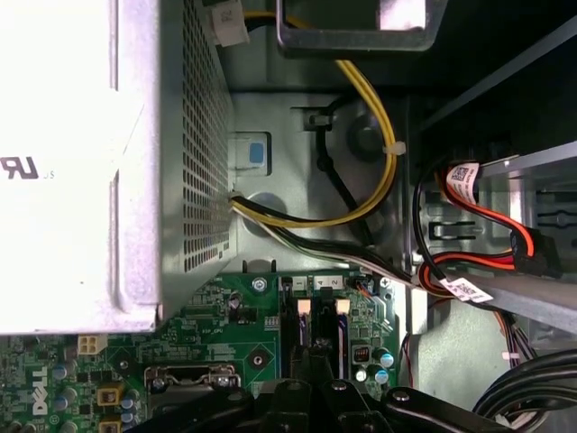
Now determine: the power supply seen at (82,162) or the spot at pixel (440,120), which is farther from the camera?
The spot at pixel (440,120).
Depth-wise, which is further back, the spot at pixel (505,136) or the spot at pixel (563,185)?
The spot at pixel (563,185).
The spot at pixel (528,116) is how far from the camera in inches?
4.9 in.
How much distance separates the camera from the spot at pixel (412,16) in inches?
2.7 in.
